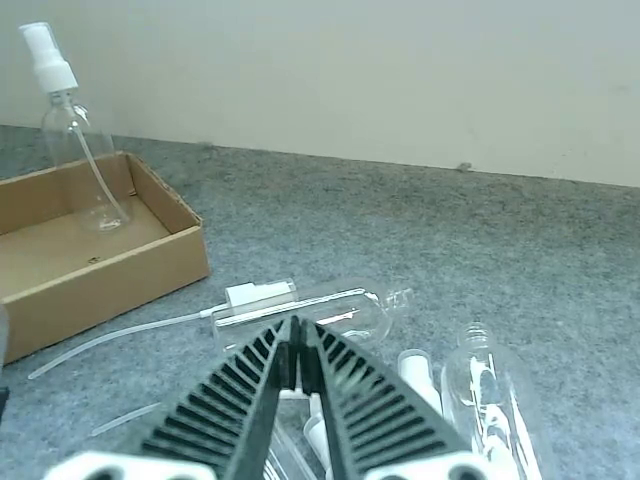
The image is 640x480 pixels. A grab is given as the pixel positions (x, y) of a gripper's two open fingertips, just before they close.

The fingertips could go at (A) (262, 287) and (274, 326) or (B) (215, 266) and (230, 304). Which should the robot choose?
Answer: A

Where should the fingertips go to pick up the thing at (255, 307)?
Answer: [[204, 327], [319, 288]]

